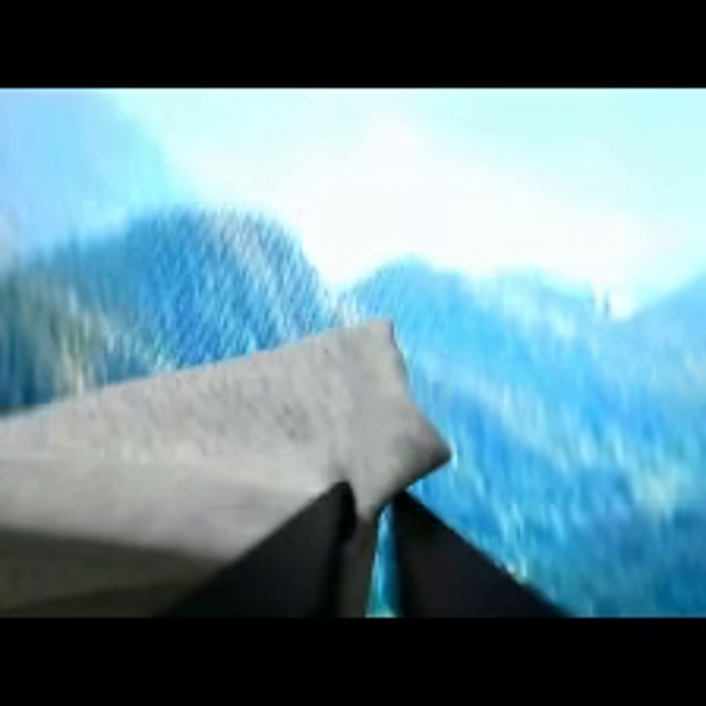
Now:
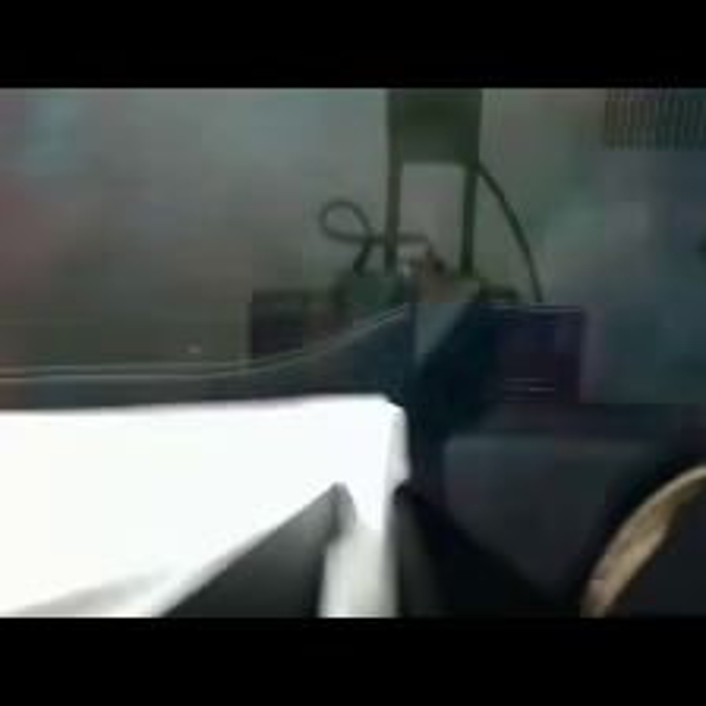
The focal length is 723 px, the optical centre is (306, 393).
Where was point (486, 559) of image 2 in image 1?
on the gripper
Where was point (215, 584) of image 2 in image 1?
on the gripper
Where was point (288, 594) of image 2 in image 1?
on the gripper
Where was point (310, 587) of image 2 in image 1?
on the gripper
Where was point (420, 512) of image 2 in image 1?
on the gripper
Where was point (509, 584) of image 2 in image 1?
on the gripper
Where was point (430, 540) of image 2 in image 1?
on the gripper
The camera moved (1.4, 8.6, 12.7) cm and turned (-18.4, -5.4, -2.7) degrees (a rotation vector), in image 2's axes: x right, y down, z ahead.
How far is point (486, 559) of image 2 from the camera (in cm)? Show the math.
Match in image 1: it moves with the camera, so can't triangulate
Depth by eye ≈ 12.4 cm
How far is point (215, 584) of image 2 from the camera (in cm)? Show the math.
Match in image 1: it moves with the camera, so can't triangulate
Depth by eye ≈ 11.2 cm
